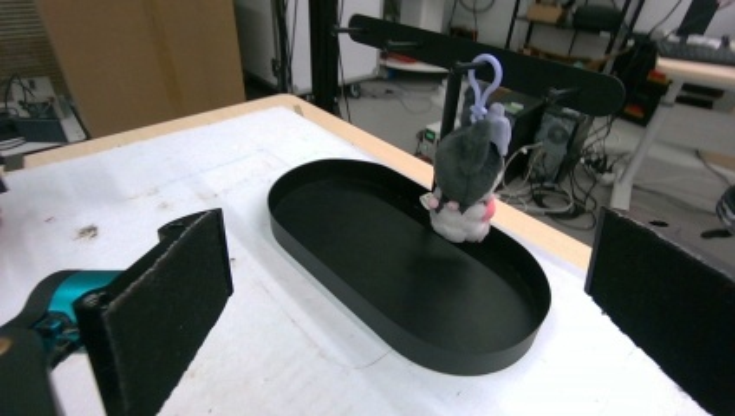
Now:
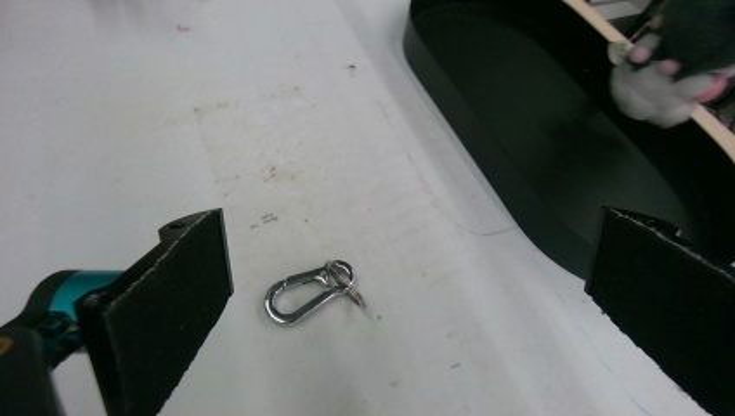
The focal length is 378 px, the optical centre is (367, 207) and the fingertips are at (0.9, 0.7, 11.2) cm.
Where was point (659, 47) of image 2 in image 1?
[442, 195]
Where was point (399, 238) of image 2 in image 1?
[296, 396]
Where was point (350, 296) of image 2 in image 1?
out of view
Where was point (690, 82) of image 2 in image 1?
[473, 210]
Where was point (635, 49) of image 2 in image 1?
[430, 199]
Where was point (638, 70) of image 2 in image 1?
[439, 211]
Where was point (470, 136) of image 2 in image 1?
[336, 289]
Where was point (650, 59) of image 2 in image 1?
[441, 204]
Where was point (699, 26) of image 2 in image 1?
[449, 181]
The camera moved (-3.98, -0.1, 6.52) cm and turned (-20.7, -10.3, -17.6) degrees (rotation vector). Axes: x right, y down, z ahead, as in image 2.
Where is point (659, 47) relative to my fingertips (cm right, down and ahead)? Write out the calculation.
Match in image 1: (442, 195)
Lens distortion: small
With the camera's turn undone = (442, 195) rotated by (20.7, 10.3, 17.6) degrees = (547, 86)
Parallax in x = 547 - 659 = -112 px
Pixels from centre = 547 - 367 = 180 px
Depth = (focal length × move right - pixels from centre × move ahead) / parallax = (378 × (-3.98) - 180 × 6.52) / (-112) = (-1504.44 - 1173.6) / (-112) = -2678.04 / (-112) = 23.9 cm
Right of the camera ≈ 18.7 cm
Down from the camera ≈ -10.2 cm
Offset = (right, down, depth) - fingertips = (18.7, -10.2, 23.9) - (0.9, 0.7, 11.2) = (17.8, -10.9, 12.7) cm
Would closing now pinch that exact spot? no
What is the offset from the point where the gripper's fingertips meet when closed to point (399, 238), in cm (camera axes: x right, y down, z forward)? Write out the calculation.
Match in image 1: (296, 396)
Lens distortion: small
With the camera's turn undone = (296, 396) rotated by (20.7, 10.3, 17.6) degrees = (340, 229)
Parallax in x = 340 - 399 = -59 px
Pixels from centre = 340 - 367 = -27 px
Depth = (focal length × move right - pixels from centre × move ahead) / parallax = (378 × (-3.98) - (-27) × 6.52) / (-59) = (-1504.44 - (-176.04)) / (-59) = -1328.4 / (-59) = 22.5 cm
Right of the camera = (x - centre x) × depth / focal length = (399 - 367) × 22.5 / 378 = 1.9 cm
Down from the camera = (y - centre y) × depth / focal length = (238 - 207) × 22.5 / 378 = 1.8 cm
Offset = (right, down, depth) - fingertips = (1.9, 1.8, 22.5) - (0.9, 0.7, 11.2) = (1.0, 1.1, 11.3) cm
Would closing now pinch that exact spot? no
